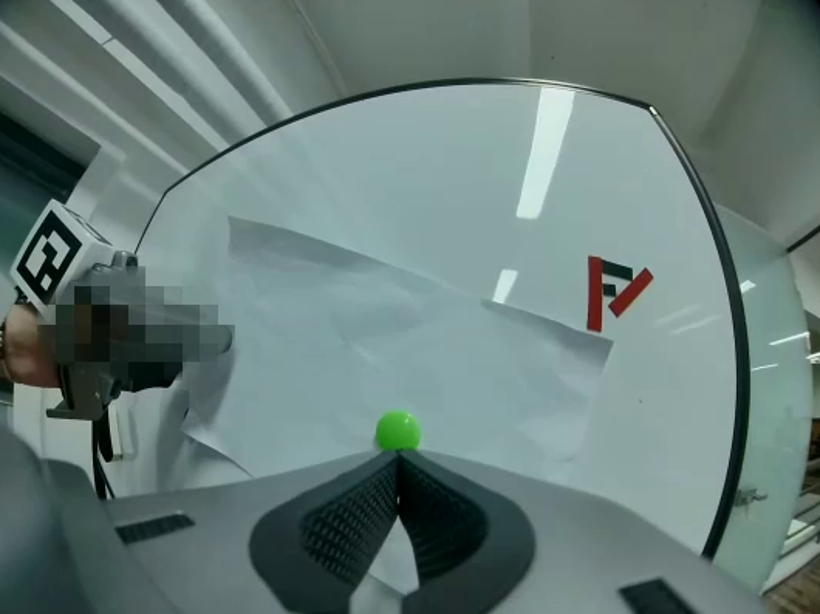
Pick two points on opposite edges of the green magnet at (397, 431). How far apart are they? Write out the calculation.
True size ~ 2.9 cm
Edge pixels: (376, 431), (420, 431)
Size in the image = 420 - 376 = 44 px
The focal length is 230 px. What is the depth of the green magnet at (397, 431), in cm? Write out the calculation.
Distance from the camera = focal length * true size / size in the image = 230 * 2.9 / 44 = 15.2 cm
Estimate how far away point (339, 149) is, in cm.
25.1
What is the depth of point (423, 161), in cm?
20.7
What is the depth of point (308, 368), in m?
0.181
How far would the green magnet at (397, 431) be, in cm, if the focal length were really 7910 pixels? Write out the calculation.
Distance from the camera = focal length * true size / size in the image = 7910 * 2.9 / 44 = 521.3 cm
